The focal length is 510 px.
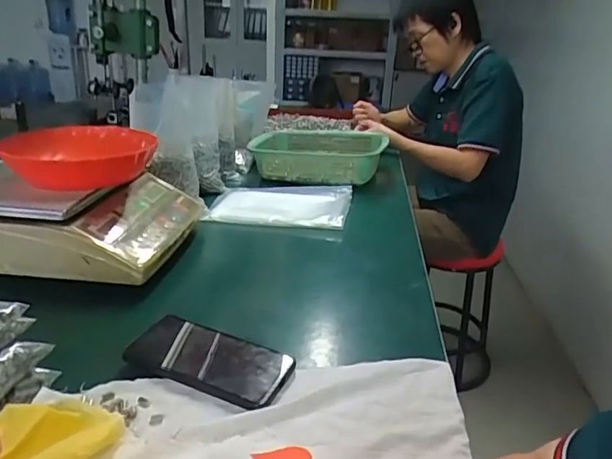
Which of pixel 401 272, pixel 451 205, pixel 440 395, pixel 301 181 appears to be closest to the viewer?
pixel 440 395

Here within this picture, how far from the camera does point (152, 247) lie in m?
0.679

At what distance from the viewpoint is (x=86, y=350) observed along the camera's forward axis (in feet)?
2.145

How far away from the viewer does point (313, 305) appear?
0.633 m

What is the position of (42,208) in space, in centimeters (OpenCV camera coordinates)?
(-31.9, -2.6, 61.8)

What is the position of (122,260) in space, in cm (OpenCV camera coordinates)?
(-22.7, 3.8, 63.2)

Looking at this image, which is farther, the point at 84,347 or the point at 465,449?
the point at 84,347

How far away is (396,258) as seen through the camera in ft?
2.555

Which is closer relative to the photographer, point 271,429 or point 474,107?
point 271,429

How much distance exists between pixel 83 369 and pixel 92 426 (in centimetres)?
28.0

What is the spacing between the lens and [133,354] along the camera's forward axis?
52.0 cm

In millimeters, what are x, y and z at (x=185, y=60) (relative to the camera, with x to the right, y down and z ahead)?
(-415, -582, 1756)

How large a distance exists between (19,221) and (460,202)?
1.165 m

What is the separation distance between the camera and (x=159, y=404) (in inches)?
18.33

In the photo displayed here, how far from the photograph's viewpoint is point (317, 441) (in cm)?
42.5

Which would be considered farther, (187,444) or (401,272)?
(401,272)

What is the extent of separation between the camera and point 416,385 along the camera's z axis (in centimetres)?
49.6

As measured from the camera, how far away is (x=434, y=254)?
1438mm

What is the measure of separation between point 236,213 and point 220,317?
1.031 feet

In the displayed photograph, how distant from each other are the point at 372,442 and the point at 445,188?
1.061 meters

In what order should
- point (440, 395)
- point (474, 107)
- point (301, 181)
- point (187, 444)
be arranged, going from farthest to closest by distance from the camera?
point (474, 107) > point (301, 181) > point (440, 395) > point (187, 444)

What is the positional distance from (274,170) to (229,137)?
0.126 m

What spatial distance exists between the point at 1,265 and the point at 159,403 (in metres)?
0.335
